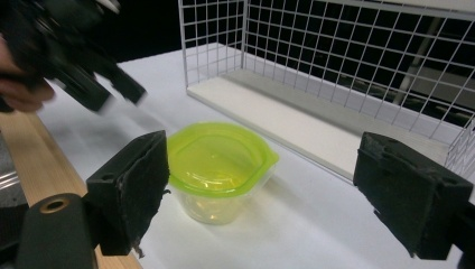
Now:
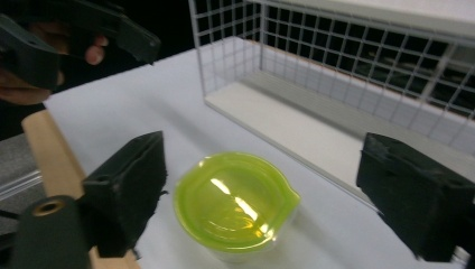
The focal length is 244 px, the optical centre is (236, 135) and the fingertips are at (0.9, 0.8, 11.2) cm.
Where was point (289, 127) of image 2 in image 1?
[269, 114]
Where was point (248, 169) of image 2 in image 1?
[229, 136]
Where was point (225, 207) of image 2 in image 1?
[207, 164]
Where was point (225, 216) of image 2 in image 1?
[207, 172]
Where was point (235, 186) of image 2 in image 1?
[218, 149]
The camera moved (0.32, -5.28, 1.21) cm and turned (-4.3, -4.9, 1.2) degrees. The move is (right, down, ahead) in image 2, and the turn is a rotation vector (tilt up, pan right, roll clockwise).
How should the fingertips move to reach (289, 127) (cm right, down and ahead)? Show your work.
Same point in image 1: (269, 114)
Lens distortion: small
Without the rotation = (269, 114) rotated by (4.3, 4.9, -1.2) degrees = (290, 94)
Shift in y = 94 - 127 = -33 px
Pixels from centre = 94 - 135 = -41 px
Depth = (focal length × move down - pixels from centre × move ahead) / shift = (244 × (-5.28) - (-41) × 1.21) / (-33) = (-1288.32 - (-49.61)) / (-33) = -1238.71 / (-33) = 37.5 cm
Right of the camera = (x - centre x) × depth / focal length = (289 - 236) × 37.5 / 244 = 8.1 cm
Down from the camera = (y - centre y) × depth / focal length = (127 - 135) × 37.5 / 244 = -1.2 cm
Offset = (right, down, depth) - fingertips = (8.1, -1.2, 37.5) - (0.9, 0.8, 11.2) = (7.2, -2.0, 26.3) cm
Would closing now pinch that exact spot? no
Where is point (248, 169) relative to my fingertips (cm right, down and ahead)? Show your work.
Same point in image 1: (229, 136)
Lens distortion: small
Without the rotation = (229, 136) rotated by (4.3, 4.9, -1.2) degrees = (250, 118)
Shift in y = 118 - 169 = -51 px
Pixels from centre = 118 - 135 = -17 px
Depth = (focal length × move down - pixels from centre × move ahead) / shift = (244 × (-5.28) - (-17) × 1.21) / (-51) = (-1288.32 - (-20.57)) / (-51) = -1267.75 / (-51) = 24.9 cm
Right of the camera = (x - centre x) × depth / focal length = (248 - 236) × 24.9 / 244 = 1.2 cm
Down from the camera = (y - centre y) × depth / focal length = (169 - 135) × 24.9 / 244 = 3.5 cm
Offset = (right, down, depth) - fingertips = (1.2, 3.5, 24.9) - (0.9, 0.8, 11.2) = (0.3, 2.7, 13.7) cm
Would closing now pinch that exact spot? no
